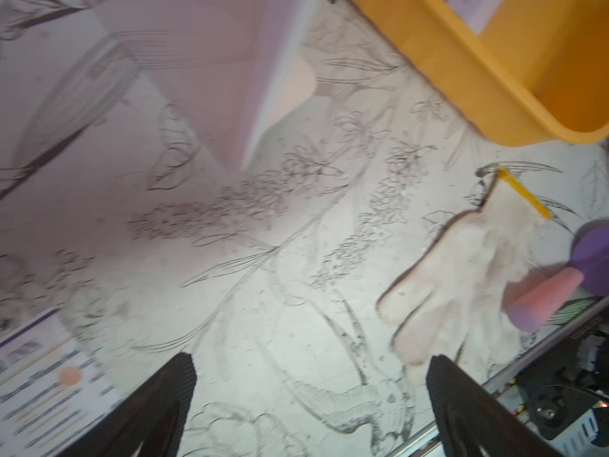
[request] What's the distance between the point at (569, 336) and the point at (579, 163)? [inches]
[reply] 7.0 inches
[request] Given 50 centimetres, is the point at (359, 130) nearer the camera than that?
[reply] yes
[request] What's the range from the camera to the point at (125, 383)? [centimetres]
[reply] 20.8 centimetres
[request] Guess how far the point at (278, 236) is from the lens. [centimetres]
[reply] 22.3 centimetres
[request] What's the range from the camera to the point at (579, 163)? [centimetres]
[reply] 27.1 centimetres
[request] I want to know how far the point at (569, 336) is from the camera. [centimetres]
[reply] 26.8 centimetres
